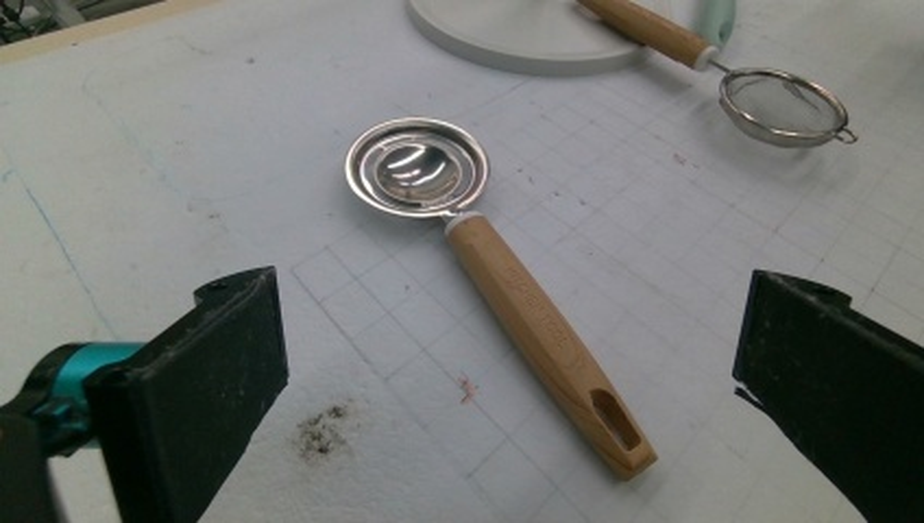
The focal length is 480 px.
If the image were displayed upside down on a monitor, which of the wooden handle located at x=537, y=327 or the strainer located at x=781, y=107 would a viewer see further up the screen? the wooden handle
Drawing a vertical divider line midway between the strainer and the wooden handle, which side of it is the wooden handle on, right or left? left
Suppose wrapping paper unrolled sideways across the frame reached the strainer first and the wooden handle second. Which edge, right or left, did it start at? right
